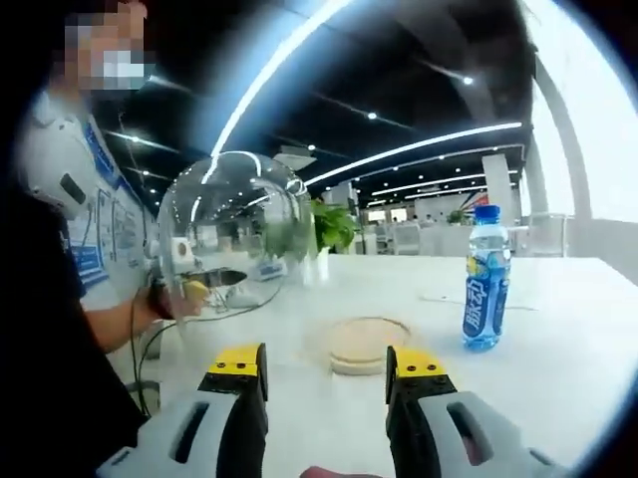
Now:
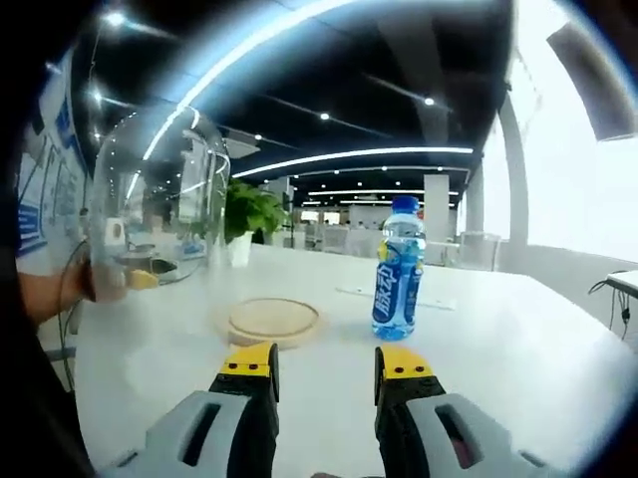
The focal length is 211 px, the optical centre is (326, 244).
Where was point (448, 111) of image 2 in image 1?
[488, 87]
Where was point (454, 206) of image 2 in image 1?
[515, 185]
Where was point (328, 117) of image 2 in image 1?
[375, 116]
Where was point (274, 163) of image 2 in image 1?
[333, 170]
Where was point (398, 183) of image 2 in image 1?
[458, 170]
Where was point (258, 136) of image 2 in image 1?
[311, 147]
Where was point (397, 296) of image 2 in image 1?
[487, 309]
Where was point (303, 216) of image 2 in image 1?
[370, 217]
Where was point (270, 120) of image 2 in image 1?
[319, 130]
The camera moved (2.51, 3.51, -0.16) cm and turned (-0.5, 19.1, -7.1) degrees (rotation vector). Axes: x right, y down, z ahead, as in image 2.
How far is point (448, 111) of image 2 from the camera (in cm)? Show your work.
Same point in image 1: (488, 87)
Lens distortion: too large to triangulate
Depth ≈ 232.0 cm
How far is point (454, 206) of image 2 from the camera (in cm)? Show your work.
Same point in image 1: (515, 185)
Lens distortion: too large to triangulate
Depth ≈ 475.0 cm
